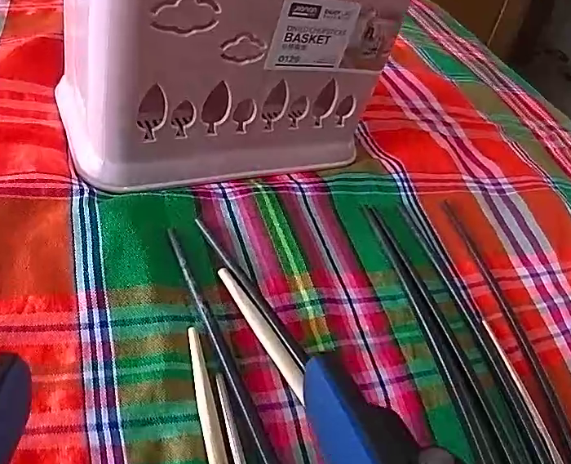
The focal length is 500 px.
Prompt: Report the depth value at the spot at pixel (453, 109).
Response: 35.5 centimeters.

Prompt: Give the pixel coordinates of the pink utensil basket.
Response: (224, 41)

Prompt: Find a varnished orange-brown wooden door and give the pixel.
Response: I can't spot any varnished orange-brown wooden door.

